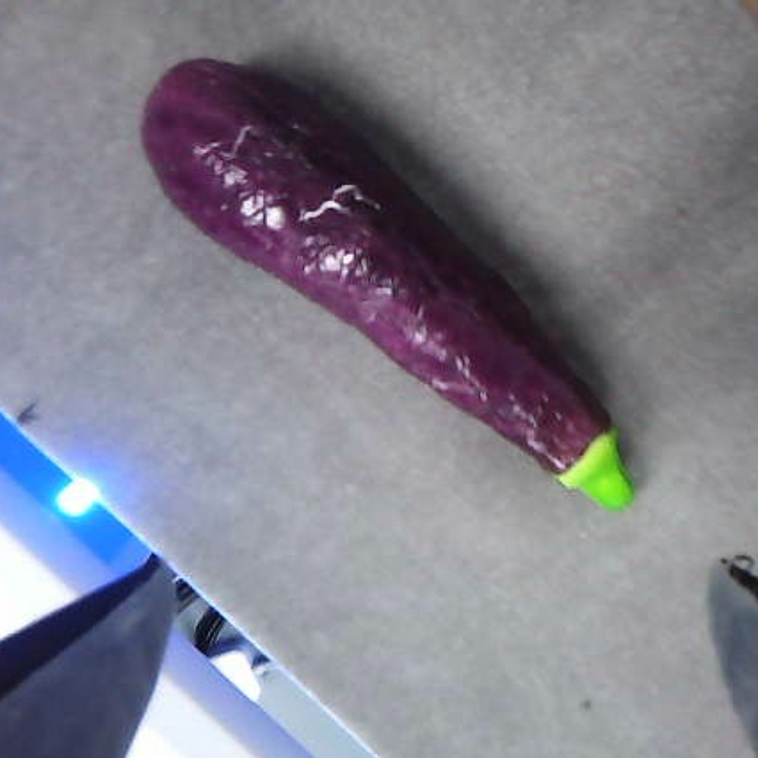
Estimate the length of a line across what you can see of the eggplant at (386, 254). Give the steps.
Real size ≈ 14.2 cm
Edges: (152, 90), (602, 406)
Size in the image = √((602 − 152)² + (406 − 90)²) = 550 px
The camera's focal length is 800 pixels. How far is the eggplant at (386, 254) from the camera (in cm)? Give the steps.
Depth = focal length × real size ÷ size in the image = 800 × 14.2 ÷ 550 = 20.7 cm
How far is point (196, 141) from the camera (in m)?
0.191
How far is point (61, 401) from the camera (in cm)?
25.1
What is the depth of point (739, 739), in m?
0.081
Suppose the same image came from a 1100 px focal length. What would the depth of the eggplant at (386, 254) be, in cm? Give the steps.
Depth = focal length × real size ÷ size in the image = 1100 × 14.2 ÷ 550 = 28.4 cm
